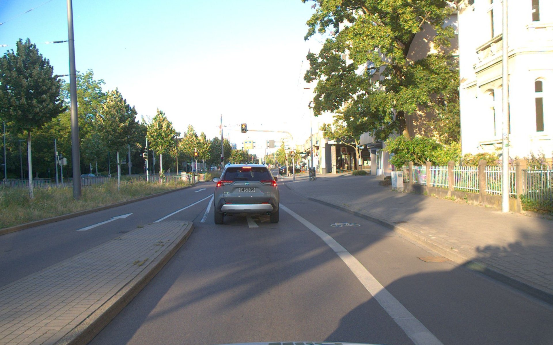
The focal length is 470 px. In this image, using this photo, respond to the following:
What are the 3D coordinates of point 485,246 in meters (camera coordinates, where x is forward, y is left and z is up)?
(8.21, -3.61, -1.29)

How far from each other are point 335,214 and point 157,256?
8532 millimetres

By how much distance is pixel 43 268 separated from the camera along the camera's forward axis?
7.58m

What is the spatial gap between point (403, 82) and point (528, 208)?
18.3 meters

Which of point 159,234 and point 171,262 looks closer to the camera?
point 171,262

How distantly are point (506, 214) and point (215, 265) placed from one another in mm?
7966

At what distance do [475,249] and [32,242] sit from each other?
30.2 ft

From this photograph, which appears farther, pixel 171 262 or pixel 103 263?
pixel 171 262

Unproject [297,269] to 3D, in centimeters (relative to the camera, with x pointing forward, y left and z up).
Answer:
(721, -26, -148)

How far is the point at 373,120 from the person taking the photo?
27149 mm

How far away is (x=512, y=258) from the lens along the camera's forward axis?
7231 mm

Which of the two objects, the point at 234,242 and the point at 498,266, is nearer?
the point at 498,266

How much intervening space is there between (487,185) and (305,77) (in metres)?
16.5

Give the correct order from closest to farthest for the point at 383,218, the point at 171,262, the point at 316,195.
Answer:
the point at 171,262, the point at 383,218, the point at 316,195

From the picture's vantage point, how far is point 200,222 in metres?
13.7

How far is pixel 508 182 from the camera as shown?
12.3 m

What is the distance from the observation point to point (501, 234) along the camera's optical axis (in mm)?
9069

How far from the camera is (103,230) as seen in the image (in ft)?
40.4

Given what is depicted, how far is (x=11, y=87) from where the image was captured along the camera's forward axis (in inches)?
673

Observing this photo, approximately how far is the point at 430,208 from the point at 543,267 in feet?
25.4

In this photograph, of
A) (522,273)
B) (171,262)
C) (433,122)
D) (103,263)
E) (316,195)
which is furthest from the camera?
(433,122)

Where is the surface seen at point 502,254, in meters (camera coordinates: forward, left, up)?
(7.51, -3.57, -1.30)

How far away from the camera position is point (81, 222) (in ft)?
46.6
